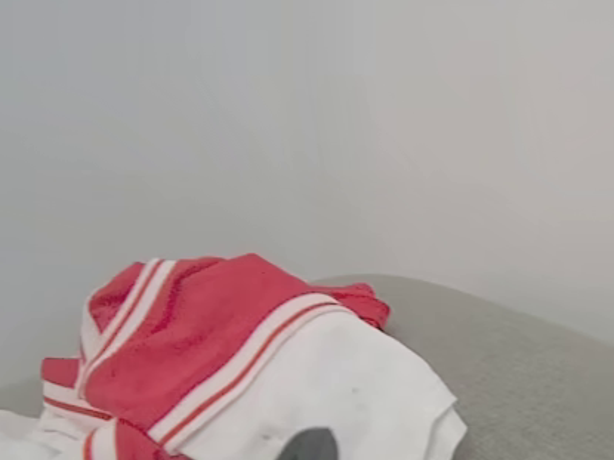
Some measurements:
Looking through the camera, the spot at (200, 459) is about 33.8 cm away.
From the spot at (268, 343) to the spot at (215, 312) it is 3.6 cm.
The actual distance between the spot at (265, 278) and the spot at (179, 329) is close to 4.9 cm.
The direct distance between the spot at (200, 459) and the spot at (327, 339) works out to 7.9 cm.
